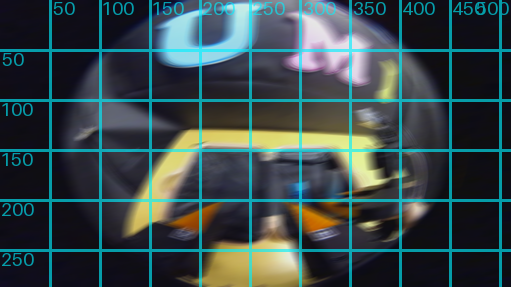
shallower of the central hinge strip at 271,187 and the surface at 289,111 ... The central hinge strip at 271,187
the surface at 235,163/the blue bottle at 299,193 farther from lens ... The surface at 235,163
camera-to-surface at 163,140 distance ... 53.7 centimeters
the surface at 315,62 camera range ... 30.2 centimeters
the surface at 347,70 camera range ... 30.7 centimeters
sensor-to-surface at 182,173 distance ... 29.5 centimeters
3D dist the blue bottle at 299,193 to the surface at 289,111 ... 33.7 centimeters
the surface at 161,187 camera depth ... 29.5 centimeters
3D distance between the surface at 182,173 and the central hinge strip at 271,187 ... 23.2 centimeters
